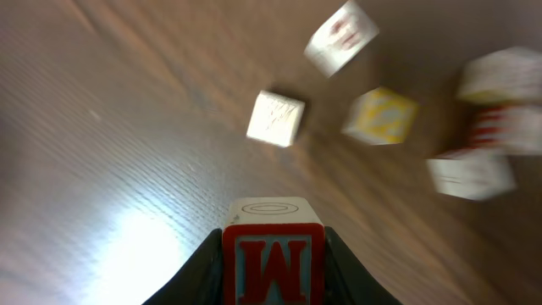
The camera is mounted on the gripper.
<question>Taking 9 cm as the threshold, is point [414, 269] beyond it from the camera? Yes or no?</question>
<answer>Yes.</answer>
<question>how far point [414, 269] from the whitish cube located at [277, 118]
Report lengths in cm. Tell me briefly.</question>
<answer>Around 16.2 cm.</answer>
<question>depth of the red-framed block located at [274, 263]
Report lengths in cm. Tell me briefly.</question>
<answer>The depth is 7.9 cm.</answer>
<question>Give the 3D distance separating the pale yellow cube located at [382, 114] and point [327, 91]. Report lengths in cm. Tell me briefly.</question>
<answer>About 4.6 cm, straight-line.</answer>
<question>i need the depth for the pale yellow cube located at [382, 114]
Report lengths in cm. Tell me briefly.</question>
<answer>Around 17.8 cm.</answer>
